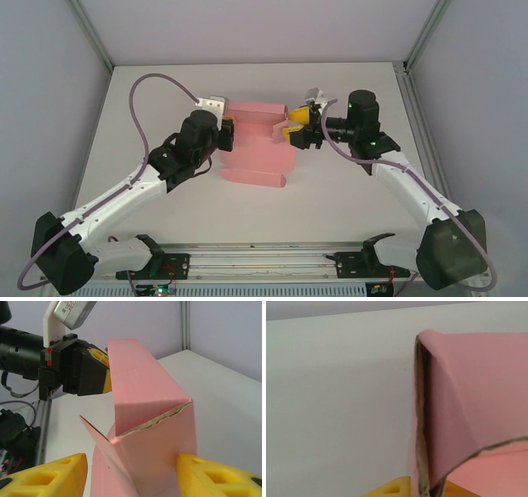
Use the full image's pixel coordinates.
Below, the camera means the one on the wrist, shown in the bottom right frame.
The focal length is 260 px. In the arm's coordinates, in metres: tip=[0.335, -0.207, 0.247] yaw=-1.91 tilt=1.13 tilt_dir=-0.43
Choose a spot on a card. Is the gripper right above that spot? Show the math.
Card: at (526, 390)
Going straight down, the gripper lands at: (423, 491)
Gap right in the image ≈ 0.016 m
Gap up in the image ≈ 0.010 m
Image right, in the arm's axes = (cos(yaw), sin(yaw)) = (cos(-1.91), sin(-1.91)) = (-0.333, -0.943)
Image up, in the arm's axes = (-sin(yaw), cos(yaw)) = (0.943, -0.333)
Move = gap right * image right + gap up * image up = 0.016 * (-0.333, -0.943) + 0.010 * (0.943, -0.333) = (0.004, -0.018) m
Target = tip + move = (0.335, -0.207) + (0.004, -0.018) = (0.339, -0.225) m
Length of the move = sqrt(0.004^2 + (-0.018)^2) = 0.018 m
Lined up (within 0.02 m)? 0.018 < 0.02, so yes
